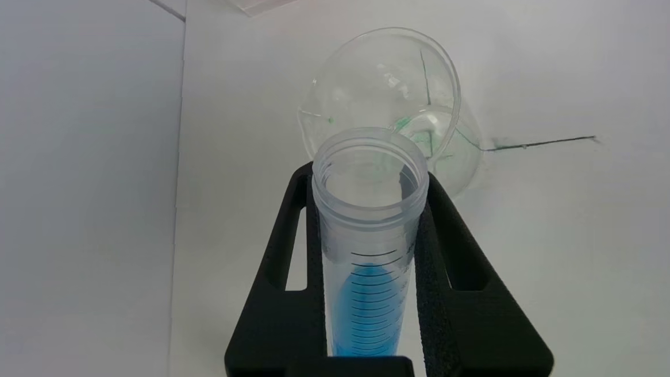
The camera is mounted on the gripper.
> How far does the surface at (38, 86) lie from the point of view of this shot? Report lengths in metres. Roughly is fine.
0.29 metres
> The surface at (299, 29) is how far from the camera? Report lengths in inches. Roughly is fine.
14 inches
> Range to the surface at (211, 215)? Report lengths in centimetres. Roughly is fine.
39 centimetres
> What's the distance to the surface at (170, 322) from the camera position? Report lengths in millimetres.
373 millimetres
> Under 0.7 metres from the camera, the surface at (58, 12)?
Yes
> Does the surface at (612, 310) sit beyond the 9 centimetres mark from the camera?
Yes
